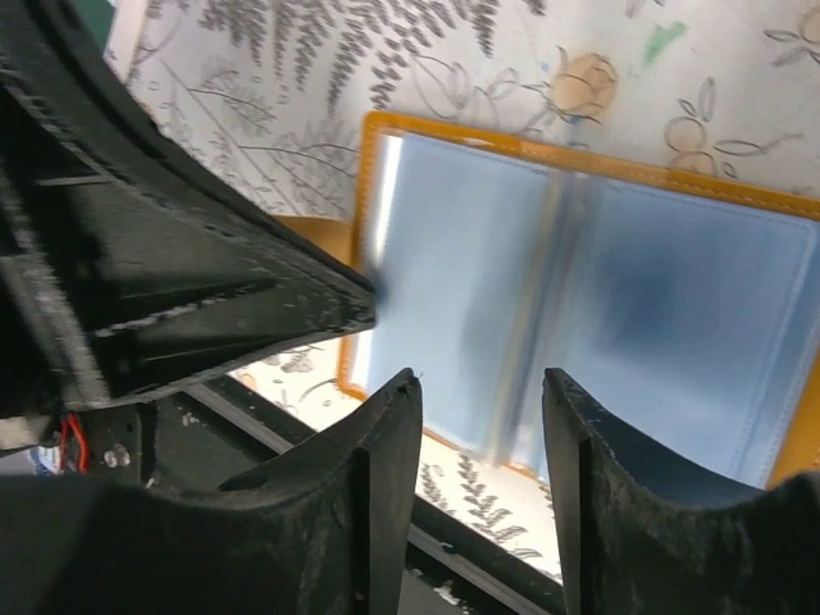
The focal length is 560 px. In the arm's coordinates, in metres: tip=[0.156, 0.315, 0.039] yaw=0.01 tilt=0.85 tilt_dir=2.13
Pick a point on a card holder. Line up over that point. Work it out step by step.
Card holder: pixel (545, 263)
Where the gripper would land: (524, 360)
Error right in the image ≈ 0.006 m
Error up in the image ≈ 0.030 m
Image right, in the arm's axes = (cos(yaw), sin(yaw)) = (cos(0.01), sin(0.01)) = (1.000, 0.010)
Image up, in the arm's axes = (-sin(yaw), cos(yaw)) = (-0.010, 1.000)
Move = error right × image right + error up × image up = 0.006 × (1.000, 0.010) + 0.030 × (-0.010, 1.000) = (0.006, 0.030) m
Goal = tip + move = (0.156, 0.315) + (0.006, 0.030) = (0.162, 0.345) m
Distance to move = √(0.006² + 0.030²) = 0.031 m
Lined up before moving (within 0.02 m)? 0.031 ≥ 0.02, so no
